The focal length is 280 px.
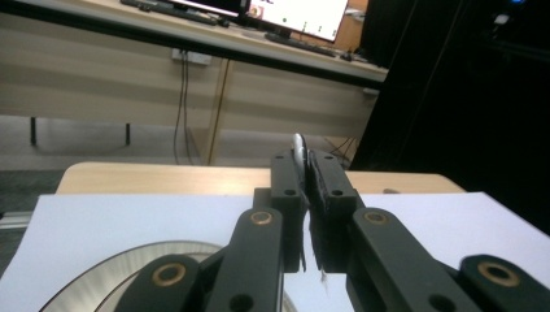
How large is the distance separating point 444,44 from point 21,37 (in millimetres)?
1663

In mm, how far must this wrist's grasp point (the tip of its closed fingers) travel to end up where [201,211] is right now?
251

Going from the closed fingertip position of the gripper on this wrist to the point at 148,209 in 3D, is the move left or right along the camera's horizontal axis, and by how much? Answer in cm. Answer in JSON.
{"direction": "left", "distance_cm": 15.2}

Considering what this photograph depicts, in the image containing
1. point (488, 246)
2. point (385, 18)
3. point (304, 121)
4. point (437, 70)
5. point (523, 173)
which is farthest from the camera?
point (385, 18)

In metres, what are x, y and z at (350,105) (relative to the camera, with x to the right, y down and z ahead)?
(0.481, -0.320, 1.792)

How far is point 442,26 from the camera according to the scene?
1238 mm

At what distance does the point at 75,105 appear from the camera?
1125 millimetres

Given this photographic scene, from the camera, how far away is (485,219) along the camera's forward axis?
0.528 metres

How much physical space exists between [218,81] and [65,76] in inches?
23.65

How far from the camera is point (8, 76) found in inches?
39.01

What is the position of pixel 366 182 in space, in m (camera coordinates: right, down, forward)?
(0.183, 0.053, 0.566)

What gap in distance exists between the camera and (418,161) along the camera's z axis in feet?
5.010

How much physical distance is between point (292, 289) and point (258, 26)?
5.237ft

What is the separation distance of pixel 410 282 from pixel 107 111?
1.368m

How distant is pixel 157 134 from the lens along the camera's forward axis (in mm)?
1694

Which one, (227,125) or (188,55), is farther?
(227,125)

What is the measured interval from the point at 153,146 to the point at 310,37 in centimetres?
115.5

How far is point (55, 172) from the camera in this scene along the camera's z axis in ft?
3.931

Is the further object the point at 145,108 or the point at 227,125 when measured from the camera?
the point at 227,125

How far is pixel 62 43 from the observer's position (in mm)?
1005

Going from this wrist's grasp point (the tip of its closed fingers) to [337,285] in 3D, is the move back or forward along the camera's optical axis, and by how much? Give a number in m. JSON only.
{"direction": "forward", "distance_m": 0.184}

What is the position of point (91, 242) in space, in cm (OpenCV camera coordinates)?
(-17.3, 8.1, 26.3)

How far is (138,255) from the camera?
22.8cm

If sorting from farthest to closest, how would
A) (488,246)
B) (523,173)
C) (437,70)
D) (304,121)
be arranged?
(304,121) → (437,70) → (523,173) → (488,246)

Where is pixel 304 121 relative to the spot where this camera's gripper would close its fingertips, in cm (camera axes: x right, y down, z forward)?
(16.4, -21.7, 159.0)

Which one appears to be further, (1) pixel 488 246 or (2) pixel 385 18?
(2) pixel 385 18

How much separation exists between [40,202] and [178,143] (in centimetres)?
141.2
